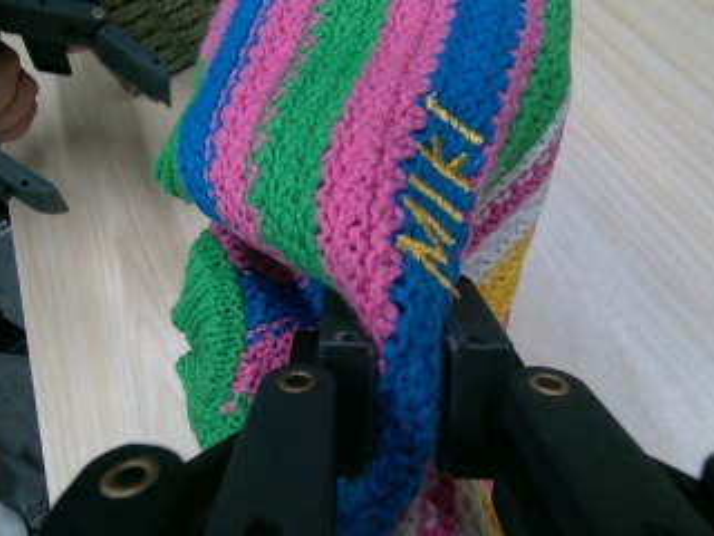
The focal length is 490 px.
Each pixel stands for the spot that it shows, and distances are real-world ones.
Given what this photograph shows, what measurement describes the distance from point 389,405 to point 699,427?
156 millimetres

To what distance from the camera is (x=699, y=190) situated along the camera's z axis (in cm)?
21.1

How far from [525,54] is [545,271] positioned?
13.9 cm

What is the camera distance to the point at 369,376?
0.076 meters

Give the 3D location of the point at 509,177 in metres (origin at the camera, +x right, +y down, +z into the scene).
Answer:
(0.031, -0.018, 0.098)

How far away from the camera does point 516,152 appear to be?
0.096m

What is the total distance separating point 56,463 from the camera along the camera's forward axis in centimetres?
23.1

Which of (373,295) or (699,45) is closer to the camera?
(373,295)

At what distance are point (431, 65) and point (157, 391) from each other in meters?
0.209

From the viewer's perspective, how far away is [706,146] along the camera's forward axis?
0.218 meters

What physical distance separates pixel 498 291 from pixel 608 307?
103 mm

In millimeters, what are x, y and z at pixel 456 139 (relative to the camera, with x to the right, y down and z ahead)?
(17, -22, 84)

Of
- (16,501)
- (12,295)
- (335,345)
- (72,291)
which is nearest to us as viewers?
(335,345)

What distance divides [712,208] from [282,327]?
197mm

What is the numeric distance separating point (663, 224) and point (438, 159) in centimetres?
17.2

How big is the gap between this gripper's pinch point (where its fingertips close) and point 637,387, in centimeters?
13.0

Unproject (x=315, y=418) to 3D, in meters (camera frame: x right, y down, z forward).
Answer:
(-0.005, 0.019, 0.062)

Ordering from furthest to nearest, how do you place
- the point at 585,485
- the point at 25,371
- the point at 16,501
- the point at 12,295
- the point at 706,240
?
the point at 12,295
the point at 25,371
the point at 16,501
the point at 706,240
the point at 585,485

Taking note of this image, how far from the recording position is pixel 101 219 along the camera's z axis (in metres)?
0.292

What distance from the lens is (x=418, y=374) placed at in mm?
78

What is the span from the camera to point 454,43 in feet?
0.284

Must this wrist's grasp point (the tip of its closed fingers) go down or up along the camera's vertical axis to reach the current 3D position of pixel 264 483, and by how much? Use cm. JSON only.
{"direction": "down", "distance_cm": 1.6}

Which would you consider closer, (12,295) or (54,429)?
(54,429)

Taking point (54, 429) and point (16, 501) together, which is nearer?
point (54, 429)

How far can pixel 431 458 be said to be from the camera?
81mm

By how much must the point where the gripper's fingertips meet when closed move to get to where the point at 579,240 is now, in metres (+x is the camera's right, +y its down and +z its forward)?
(0.091, -0.019, 0.102)

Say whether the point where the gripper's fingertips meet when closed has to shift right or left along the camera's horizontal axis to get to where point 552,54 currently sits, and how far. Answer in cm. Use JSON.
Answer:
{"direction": "right", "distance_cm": 3.1}
